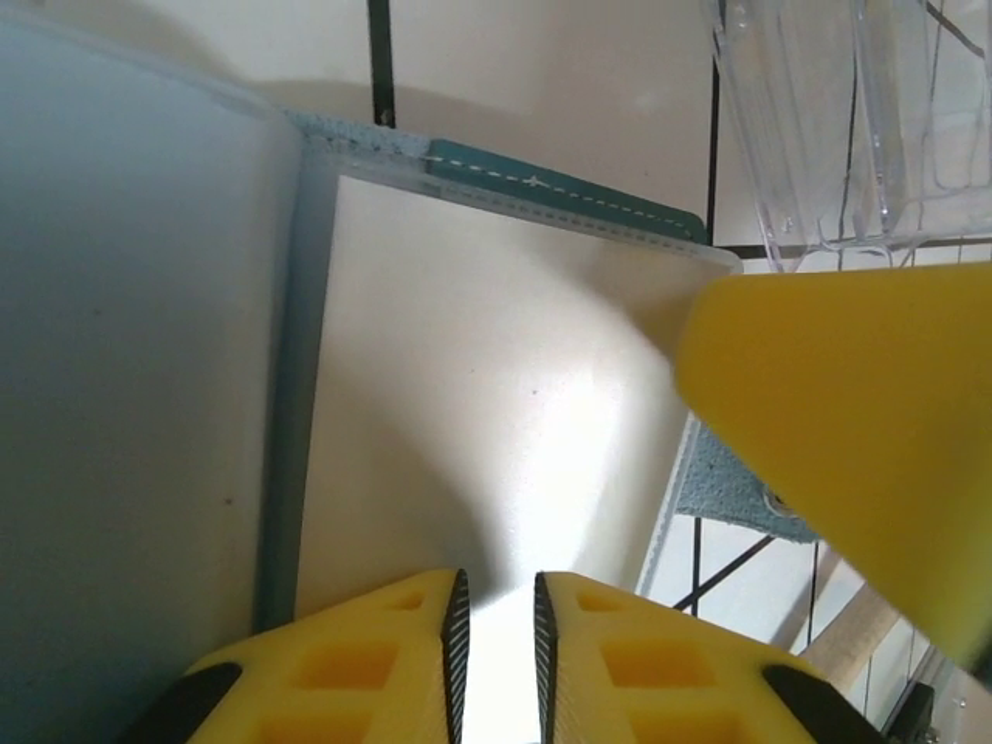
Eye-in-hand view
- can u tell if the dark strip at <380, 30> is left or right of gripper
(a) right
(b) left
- (b) left
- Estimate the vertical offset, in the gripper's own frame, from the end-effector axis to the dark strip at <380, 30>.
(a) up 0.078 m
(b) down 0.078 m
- (a) up 0.078 m
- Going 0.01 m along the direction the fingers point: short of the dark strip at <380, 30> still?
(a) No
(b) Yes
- (b) Yes
